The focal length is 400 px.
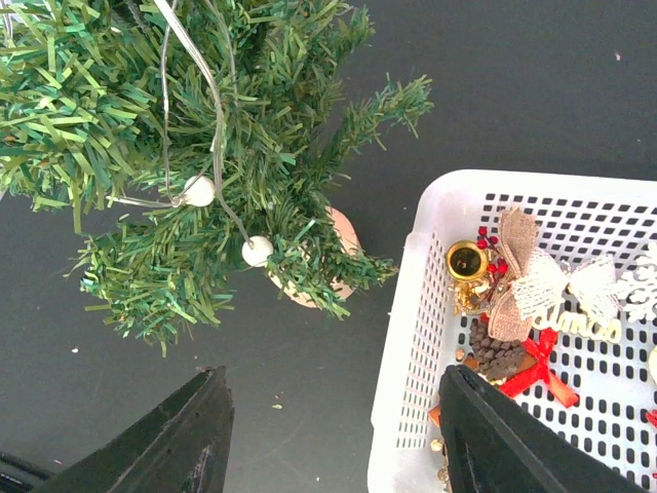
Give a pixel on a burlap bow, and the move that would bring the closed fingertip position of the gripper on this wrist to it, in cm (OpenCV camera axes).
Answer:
(513, 271), offset (14.8, -1.4, 22.4)

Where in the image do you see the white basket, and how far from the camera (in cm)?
(406,340), 28.4 cm

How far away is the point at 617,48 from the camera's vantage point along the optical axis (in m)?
0.447

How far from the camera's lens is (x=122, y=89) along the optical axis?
0.137 meters

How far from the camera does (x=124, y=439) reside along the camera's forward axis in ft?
0.199

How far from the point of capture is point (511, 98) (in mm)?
455

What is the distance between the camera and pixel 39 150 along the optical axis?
0.118m

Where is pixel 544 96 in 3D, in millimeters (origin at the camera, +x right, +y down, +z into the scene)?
(247, -170, 446)

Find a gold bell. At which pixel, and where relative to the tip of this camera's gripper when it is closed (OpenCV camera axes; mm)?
[464,262], offset (124, -20, 268)

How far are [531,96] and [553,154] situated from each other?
81 mm

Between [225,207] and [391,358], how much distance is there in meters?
0.175

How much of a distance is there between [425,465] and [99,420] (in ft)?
1.124

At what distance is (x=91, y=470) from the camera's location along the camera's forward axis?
0.172ft

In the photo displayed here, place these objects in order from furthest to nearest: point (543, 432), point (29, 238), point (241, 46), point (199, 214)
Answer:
point (29, 238)
point (199, 214)
point (241, 46)
point (543, 432)

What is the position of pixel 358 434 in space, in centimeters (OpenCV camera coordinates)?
(3.1, 16.9, 36.2)

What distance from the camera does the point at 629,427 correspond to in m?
0.313

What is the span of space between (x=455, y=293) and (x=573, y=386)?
0.121 metres

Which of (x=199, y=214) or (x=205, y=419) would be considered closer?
(x=205, y=419)

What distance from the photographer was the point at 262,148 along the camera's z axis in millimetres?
158

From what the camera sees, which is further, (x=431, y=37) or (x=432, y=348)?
(x=431, y=37)
